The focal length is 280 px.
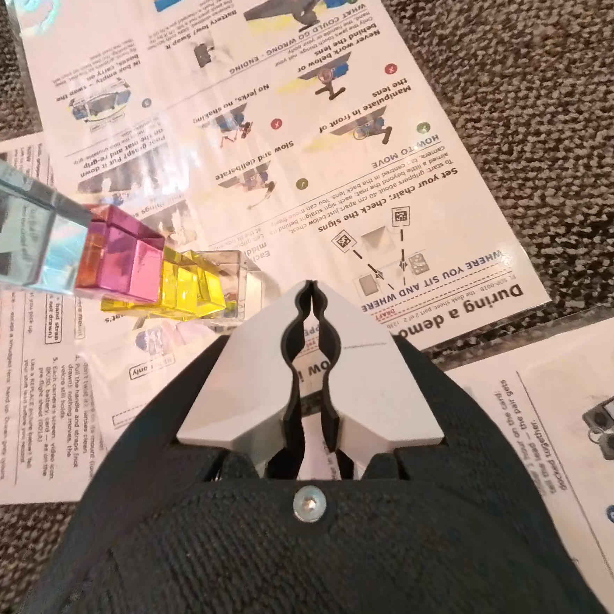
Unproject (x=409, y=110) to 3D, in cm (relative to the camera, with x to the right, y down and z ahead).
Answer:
(7.0, -13.4, 19.1)

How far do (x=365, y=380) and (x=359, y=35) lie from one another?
0.833 ft

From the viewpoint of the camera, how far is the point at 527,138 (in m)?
0.175

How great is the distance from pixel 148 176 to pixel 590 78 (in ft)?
1.001

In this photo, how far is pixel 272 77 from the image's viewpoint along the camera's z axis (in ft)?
0.698

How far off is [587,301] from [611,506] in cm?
10.5

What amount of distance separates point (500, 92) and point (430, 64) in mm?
51

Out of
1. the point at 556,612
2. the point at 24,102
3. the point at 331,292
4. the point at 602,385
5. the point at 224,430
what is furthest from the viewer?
the point at 24,102

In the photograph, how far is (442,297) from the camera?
0.170 metres

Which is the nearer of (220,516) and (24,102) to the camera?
(220,516)

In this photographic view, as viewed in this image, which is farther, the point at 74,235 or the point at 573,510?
the point at 573,510

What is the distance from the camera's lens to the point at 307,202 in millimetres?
194

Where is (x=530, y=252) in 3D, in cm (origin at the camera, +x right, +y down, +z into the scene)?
(13.3, -3.2, 16.5)

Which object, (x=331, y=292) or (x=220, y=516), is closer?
(x=220, y=516)

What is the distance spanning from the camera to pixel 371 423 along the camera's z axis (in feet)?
0.221

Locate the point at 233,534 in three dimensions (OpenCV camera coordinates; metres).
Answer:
(-0.012, 0.037, 0.046)

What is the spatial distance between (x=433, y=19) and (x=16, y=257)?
28.0 cm

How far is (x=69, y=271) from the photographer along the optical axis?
0.074m

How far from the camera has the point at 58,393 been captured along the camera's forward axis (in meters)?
0.202

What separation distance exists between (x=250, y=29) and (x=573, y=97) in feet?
0.763

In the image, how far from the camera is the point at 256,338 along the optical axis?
0.096 meters

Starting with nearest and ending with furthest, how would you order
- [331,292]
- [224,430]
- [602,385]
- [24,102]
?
[224,430]
[331,292]
[602,385]
[24,102]

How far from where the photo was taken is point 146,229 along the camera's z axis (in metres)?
0.097
